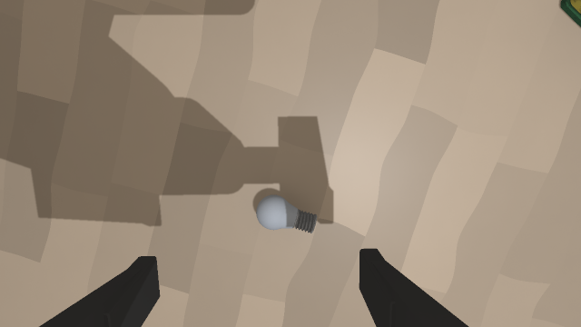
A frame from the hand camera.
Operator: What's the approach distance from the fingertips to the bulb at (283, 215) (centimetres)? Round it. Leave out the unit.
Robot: 4
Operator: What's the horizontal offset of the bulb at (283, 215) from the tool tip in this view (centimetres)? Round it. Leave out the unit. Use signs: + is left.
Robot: -1
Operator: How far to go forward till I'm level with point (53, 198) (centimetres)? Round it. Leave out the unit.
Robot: 7
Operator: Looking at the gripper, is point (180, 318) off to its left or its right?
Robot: left
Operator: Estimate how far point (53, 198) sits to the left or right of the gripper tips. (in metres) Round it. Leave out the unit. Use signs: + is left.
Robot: 0.13
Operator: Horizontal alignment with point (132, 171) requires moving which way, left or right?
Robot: left
